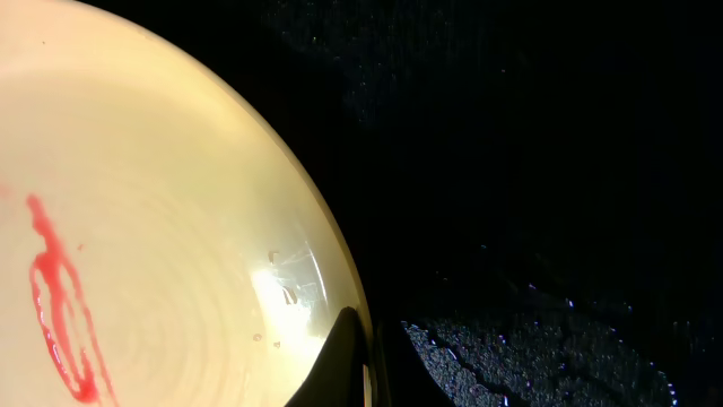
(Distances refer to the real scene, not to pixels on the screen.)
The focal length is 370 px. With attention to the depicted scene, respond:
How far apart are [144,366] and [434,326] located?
3.53 inches

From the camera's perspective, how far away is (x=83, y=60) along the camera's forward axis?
0.097 m

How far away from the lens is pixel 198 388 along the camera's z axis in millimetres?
110

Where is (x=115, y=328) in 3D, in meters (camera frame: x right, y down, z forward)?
(-0.074, 0.039, 0.111)

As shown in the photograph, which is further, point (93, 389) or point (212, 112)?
point (93, 389)

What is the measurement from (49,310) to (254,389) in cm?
7.1

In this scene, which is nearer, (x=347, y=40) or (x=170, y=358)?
(x=347, y=40)

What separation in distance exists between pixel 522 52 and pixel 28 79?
0.131 meters

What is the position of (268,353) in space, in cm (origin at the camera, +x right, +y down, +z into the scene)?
(-2.6, 4.3, 10.4)

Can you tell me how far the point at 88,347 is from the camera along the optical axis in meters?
0.115

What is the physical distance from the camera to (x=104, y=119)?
9.9 centimetres

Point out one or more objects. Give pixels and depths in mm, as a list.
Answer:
- round yellow plate (171,204): 100 mm

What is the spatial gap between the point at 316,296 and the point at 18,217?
0.095m

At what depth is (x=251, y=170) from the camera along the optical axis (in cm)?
9.4

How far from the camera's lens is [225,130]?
0.307 feet

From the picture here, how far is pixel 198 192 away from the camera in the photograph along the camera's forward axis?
98mm

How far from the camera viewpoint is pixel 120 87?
97 millimetres
